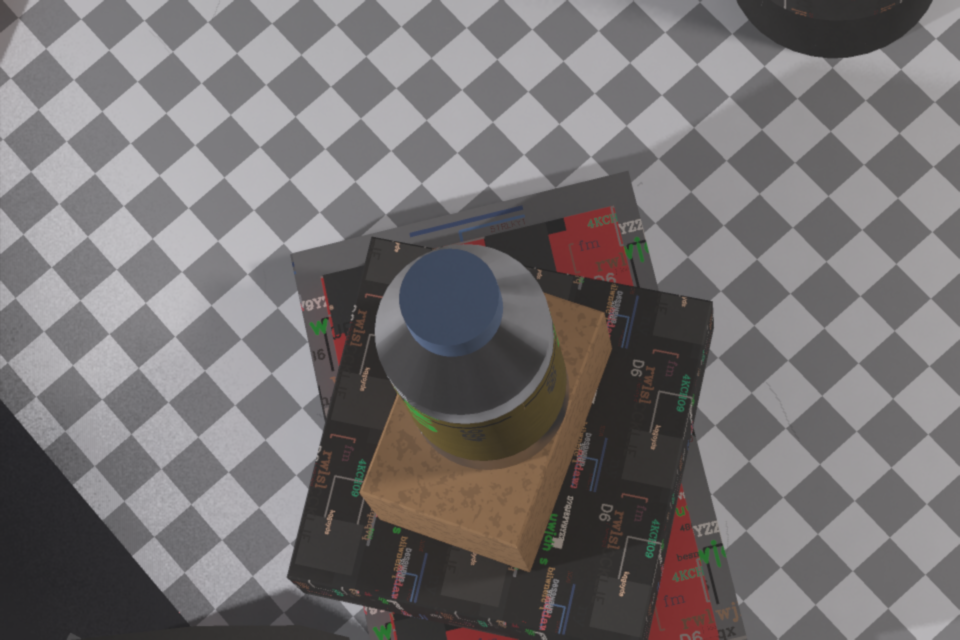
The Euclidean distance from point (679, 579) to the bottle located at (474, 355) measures 20.2 cm.
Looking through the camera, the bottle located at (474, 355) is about 72.8 cm away.
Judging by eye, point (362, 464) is 88.0 cm from the camera.
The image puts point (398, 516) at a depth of 84.7 cm.
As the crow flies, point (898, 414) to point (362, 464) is 21.3 cm.
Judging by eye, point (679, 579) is 89.4 cm from the camera.
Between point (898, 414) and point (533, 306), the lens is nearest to point (533, 306).
